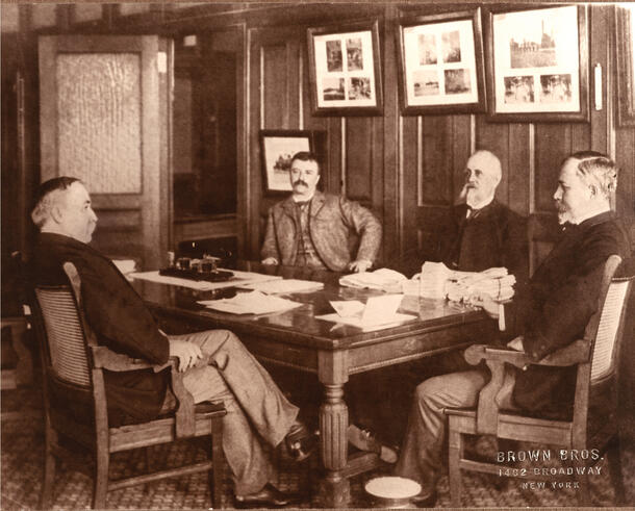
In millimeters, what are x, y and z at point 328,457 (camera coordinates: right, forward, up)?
(35, 2717, -649)

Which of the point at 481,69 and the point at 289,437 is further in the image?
the point at 481,69

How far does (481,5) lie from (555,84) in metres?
0.58

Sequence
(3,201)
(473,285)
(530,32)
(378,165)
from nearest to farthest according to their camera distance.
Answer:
(473,285), (530,32), (378,165), (3,201)

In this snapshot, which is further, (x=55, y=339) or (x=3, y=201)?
(x=3, y=201)

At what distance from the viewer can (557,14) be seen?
3816 millimetres

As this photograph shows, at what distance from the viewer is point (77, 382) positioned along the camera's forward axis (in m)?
2.83

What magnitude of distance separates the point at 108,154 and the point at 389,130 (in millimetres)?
1818

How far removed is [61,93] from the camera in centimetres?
529

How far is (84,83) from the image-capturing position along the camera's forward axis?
5.31 meters

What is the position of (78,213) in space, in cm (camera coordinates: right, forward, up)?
(-81, 287, 14)

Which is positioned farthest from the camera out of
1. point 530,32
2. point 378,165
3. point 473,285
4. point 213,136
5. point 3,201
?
point 213,136

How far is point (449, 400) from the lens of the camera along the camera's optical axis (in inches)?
113

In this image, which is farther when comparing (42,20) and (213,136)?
(213,136)

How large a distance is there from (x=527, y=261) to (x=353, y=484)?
4.80 ft

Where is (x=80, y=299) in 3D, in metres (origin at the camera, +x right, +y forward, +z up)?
(-0.76, 2.72, -0.14)

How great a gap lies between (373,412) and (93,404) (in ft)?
4.50

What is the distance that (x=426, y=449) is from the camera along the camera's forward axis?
9.62 ft

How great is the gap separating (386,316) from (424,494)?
0.63 metres

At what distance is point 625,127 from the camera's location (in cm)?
368

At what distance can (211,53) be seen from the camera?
6.97 meters

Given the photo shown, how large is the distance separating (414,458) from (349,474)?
0.27 meters

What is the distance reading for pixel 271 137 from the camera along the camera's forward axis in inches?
213
